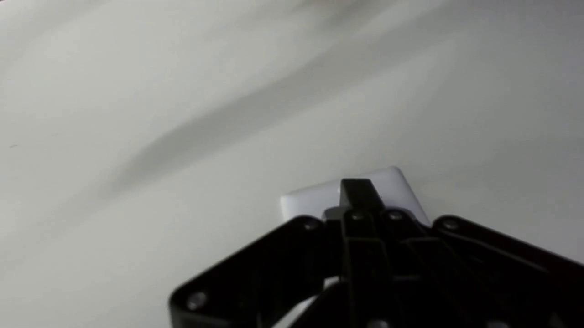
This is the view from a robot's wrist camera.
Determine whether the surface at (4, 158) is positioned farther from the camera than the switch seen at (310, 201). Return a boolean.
True
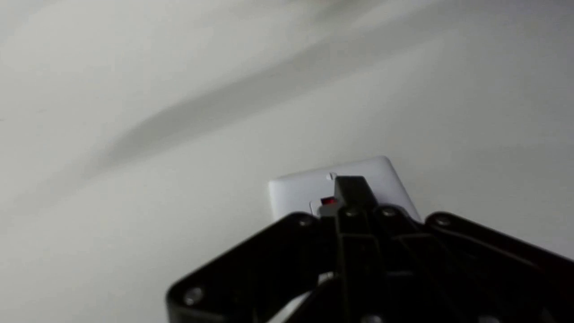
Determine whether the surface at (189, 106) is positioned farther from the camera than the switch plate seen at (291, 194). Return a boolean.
True
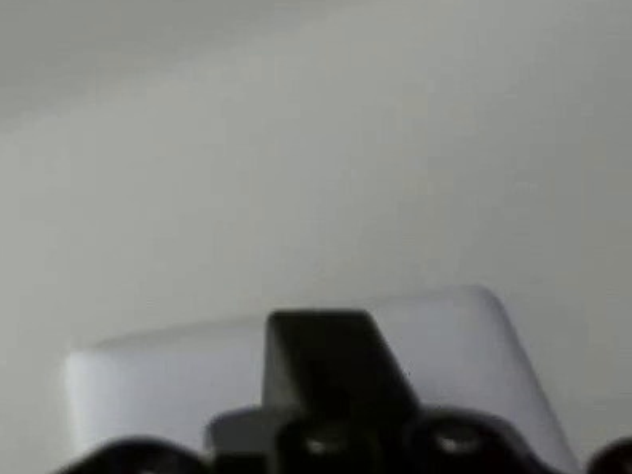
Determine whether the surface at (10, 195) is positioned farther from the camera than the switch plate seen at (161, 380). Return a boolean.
True
